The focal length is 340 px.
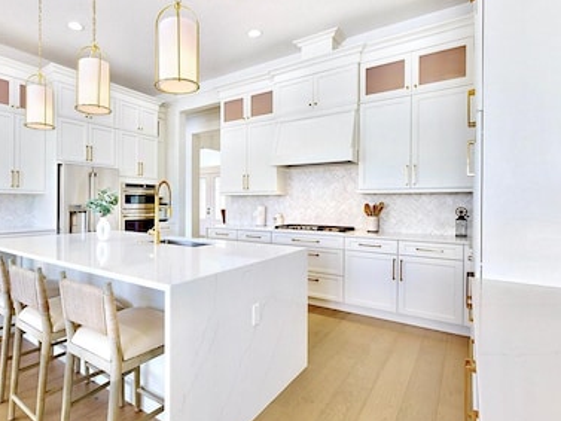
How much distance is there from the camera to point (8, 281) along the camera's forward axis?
1.77m

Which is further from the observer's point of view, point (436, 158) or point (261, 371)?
point (436, 158)

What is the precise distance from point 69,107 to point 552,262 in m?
4.64

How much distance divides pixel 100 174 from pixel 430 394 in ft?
13.9

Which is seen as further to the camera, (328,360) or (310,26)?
(310,26)

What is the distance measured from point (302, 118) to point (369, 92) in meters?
0.75

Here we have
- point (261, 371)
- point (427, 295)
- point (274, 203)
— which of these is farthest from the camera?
point (274, 203)

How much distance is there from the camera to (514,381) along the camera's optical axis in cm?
76

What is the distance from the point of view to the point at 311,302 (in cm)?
419

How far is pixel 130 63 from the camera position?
4467mm

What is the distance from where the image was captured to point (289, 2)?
3440 mm

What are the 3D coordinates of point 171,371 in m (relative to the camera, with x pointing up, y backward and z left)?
(-0.65, -1.31, 0.45)

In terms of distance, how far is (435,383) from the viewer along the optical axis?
8.54 feet

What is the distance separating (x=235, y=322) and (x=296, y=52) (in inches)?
156

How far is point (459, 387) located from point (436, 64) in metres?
2.83

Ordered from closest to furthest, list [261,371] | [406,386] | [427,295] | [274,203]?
1. [261,371]
2. [406,386]
3. [427,295]
4. [274,203]

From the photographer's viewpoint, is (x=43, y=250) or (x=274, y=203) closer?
(x=43, y=250)

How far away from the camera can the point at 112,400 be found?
1.28 meters

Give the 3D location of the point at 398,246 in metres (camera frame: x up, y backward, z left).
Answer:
(-0.35, -3.67, -1.06)

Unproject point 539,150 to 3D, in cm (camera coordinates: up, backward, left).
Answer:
(23, -159, -96)

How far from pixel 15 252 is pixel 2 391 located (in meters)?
0.84

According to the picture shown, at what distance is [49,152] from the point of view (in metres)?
3.82

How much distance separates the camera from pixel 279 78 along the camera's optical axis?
4.38m
